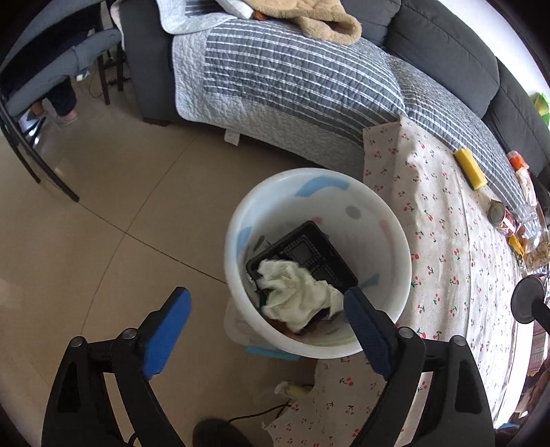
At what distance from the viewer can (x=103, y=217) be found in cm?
44.0

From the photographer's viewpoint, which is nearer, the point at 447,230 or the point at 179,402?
the point at 447,230

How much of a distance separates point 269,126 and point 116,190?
0.465 meters

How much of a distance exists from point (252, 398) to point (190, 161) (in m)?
0.633

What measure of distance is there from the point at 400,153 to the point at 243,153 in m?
0.449

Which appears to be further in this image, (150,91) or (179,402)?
(150,91)

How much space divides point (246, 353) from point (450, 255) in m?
0.408

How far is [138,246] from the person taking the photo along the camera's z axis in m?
0.431

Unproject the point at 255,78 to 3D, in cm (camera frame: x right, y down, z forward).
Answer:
(-3.9, -30.7, 36.9)

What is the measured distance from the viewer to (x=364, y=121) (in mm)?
366

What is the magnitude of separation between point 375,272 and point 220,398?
398 millimetres

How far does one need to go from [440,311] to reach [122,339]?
266mm

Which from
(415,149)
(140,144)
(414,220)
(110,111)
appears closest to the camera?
(414,220)

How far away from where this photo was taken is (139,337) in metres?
0.061

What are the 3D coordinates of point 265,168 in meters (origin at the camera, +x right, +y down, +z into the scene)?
(-0.026, -0.156, 0.589)

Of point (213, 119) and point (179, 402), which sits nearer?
point (179, 402)

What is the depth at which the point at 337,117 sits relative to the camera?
38.4 cm

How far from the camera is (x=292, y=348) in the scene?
0.449ft

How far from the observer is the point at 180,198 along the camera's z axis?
1.659 ft

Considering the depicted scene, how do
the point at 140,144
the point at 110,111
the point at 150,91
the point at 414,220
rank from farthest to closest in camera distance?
the point at 110,111 → the point at 140,144 → the point at 150,91 → the point at 414,220

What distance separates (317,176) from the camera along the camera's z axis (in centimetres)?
21.7

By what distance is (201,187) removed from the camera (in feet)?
1.741

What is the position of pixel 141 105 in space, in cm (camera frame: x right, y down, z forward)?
(-44.2, -40.5, 52.4)
